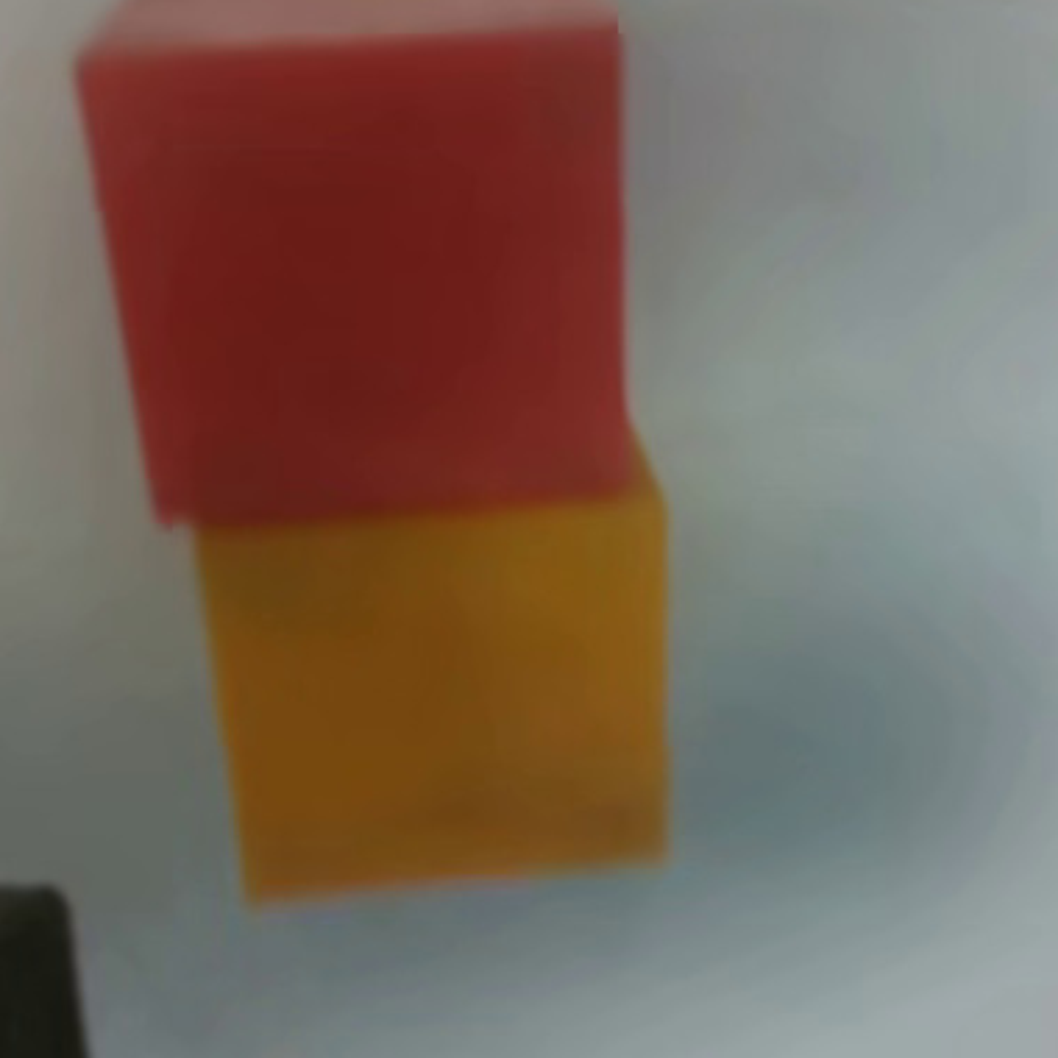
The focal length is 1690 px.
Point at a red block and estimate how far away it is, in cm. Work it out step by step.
Pixel: (357, 162)
Endpoints: (111, 254), (623, 224)
Span in pixels = √((623 - 111)² + (254 - 224)²) = 513 px
Real span ≈ 3.9 cm
Depth = focal length · real span / span in pixels = 1690 · 3.9 / 513 = 12.8 cm
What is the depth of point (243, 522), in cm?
13.8
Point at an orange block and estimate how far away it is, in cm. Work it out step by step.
Pixel: (446, 677)
Endpoints: (224, 724), (665, 659)
Span in pixels = √((665 - 224)² + (724 - 659)²) = 446 px
Real span ≈ 3.9 cm
Depth = focal length · real span / span in pixels = 1690 · 3.9 / 446 = 14.8 cm
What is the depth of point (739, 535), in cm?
19.0
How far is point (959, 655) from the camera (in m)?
0.200
